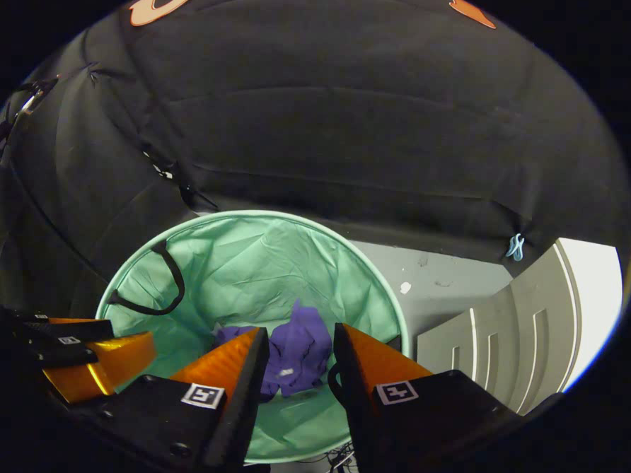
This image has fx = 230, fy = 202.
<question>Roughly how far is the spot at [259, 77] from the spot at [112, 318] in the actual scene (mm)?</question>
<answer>656 millimetres</answer>
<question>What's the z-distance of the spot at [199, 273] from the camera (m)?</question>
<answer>0.352 metres</answer>
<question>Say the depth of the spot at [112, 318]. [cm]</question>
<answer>19.8 centimetres</answer>
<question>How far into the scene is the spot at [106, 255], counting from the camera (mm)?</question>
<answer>612 millimetres</answer>
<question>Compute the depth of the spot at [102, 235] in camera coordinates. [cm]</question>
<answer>58.8 centimetres</answer>
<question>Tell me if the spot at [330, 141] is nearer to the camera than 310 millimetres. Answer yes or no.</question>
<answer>no</answer>
